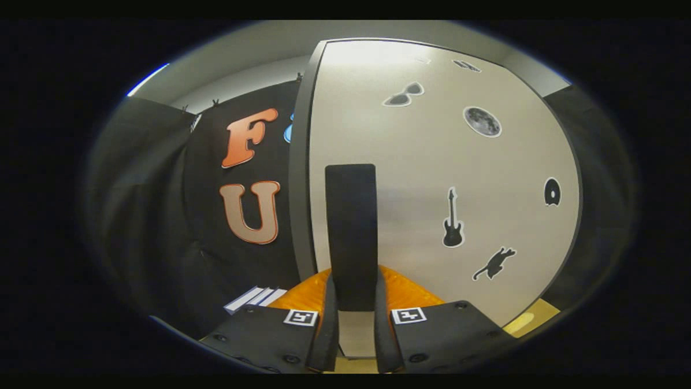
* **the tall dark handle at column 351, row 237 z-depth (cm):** 11.8
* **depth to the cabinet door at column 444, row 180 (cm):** 16.2
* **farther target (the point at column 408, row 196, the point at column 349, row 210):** point at column 408, row 196
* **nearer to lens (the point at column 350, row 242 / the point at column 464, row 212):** point at column 350, row 242
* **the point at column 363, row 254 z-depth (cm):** 11.9
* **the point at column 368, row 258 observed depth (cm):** 11.9
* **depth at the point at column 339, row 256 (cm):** 11.9
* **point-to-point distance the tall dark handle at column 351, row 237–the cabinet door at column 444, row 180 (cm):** 11.0
